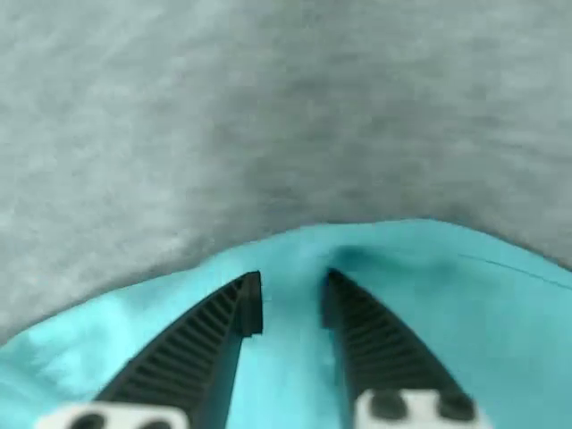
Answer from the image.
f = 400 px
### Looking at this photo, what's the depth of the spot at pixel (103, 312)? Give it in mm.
about 176 mm

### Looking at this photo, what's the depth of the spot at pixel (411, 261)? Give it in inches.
about 5.5 in

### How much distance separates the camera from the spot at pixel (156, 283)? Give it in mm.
about 170 mm

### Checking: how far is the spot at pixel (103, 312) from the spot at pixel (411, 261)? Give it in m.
about 0.130 m

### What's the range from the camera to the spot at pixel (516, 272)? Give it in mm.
about 136 mm

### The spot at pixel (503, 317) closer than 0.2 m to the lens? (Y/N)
Y

